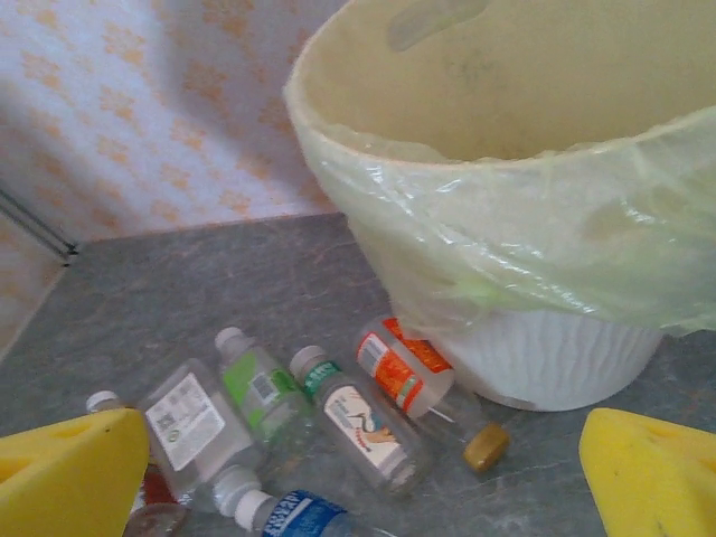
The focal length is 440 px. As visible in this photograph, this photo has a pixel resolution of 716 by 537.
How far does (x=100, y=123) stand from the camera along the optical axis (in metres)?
0.60

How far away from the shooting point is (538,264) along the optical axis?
0.16 metres

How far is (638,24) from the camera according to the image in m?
0.31

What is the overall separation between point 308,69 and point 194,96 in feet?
1.07

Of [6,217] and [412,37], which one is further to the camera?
[6,217]

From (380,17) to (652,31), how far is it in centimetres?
19.1

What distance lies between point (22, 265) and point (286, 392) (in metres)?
0.68

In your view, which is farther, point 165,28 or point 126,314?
point 126,314

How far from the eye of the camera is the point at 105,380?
1.890ft

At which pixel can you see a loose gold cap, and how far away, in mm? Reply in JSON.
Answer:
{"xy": [484, 448], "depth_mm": 340}

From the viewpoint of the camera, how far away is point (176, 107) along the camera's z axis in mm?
554

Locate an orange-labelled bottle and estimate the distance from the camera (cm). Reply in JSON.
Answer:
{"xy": [403, 363], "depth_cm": 38.7}

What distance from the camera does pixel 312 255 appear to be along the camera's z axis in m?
0.60

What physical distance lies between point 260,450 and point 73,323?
1.479 feet

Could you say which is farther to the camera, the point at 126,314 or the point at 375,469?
the point at 126,314

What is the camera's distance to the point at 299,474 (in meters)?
0.42

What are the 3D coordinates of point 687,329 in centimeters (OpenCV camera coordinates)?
(11.4, 2.3, 15.1)

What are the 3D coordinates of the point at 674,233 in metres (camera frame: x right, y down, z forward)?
(0.098, -0.010, 0.137)

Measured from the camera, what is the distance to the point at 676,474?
67 millimetres
